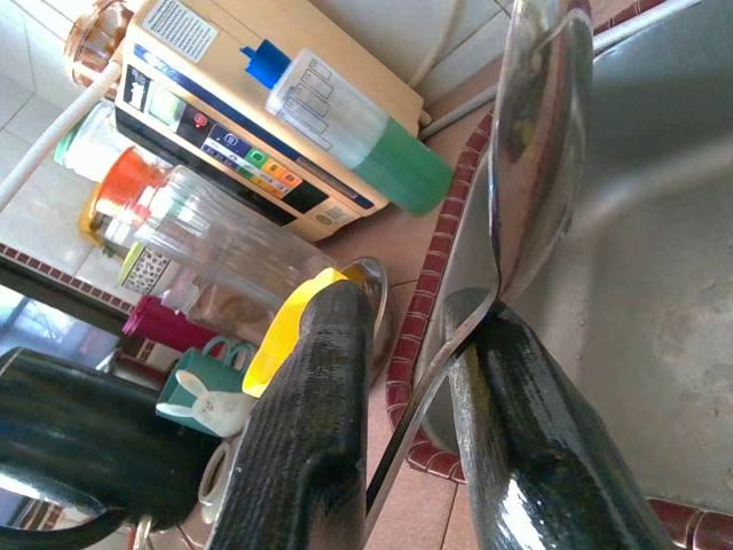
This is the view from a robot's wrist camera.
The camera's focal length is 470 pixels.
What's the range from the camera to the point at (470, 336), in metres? 0.078 metres, roughly.
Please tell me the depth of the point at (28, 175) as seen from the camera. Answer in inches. Maybe 17.2 inches.
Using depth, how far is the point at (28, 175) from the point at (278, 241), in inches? Around 9.6 inches.
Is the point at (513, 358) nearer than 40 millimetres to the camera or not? nope
